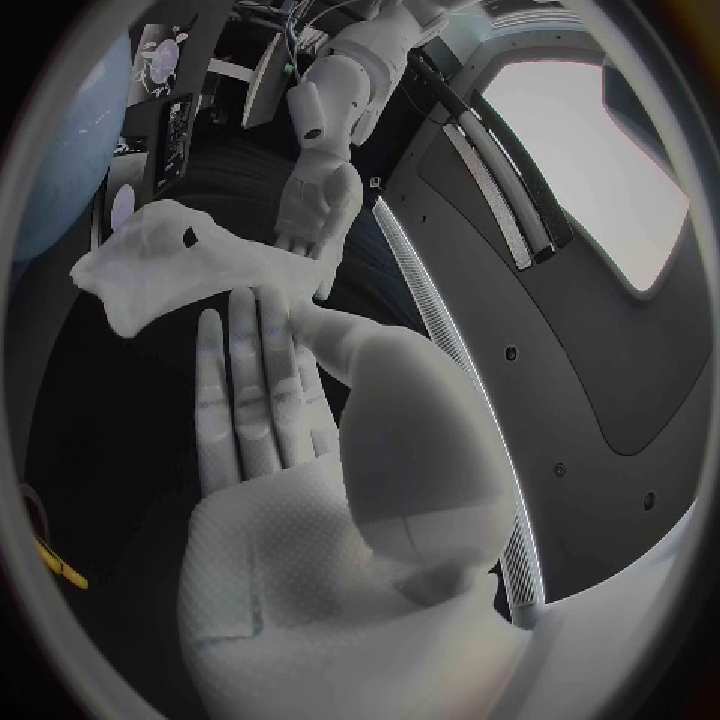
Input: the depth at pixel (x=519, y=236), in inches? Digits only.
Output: 11.9
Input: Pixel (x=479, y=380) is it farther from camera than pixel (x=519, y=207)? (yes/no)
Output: Yes
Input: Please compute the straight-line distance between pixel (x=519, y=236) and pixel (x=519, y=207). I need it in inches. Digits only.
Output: 2.0
